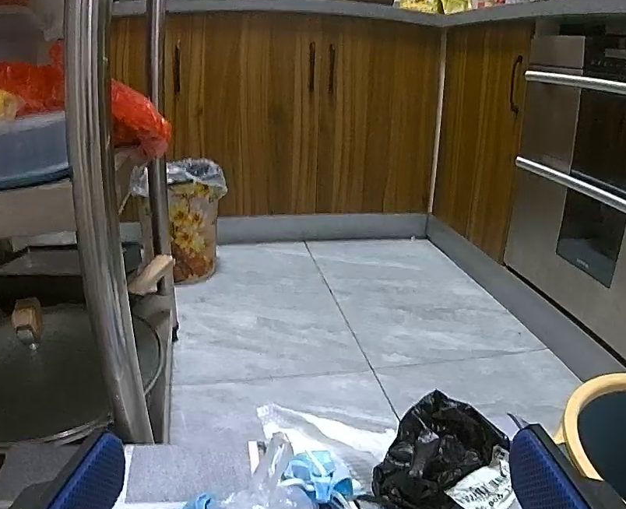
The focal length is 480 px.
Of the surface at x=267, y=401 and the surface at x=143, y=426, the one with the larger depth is the surface at x=267, y=401.
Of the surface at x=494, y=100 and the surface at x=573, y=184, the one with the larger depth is the surface at x=494, y=100.
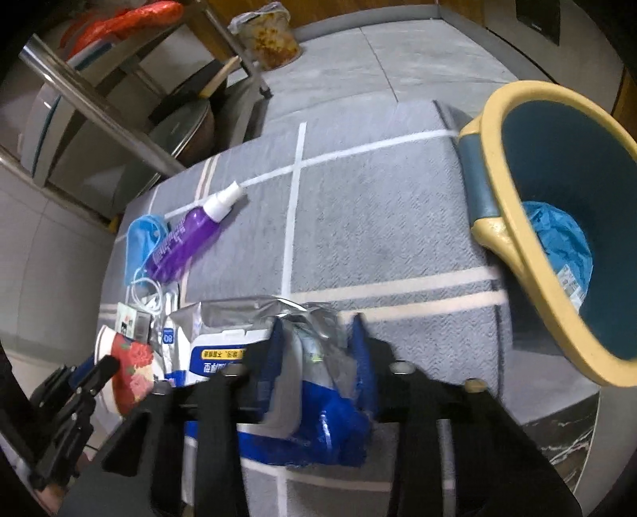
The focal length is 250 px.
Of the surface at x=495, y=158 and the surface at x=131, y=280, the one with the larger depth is the surface at x=131, y=280.
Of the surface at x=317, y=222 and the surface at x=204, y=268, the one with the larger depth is the surface at x=204, y=268.
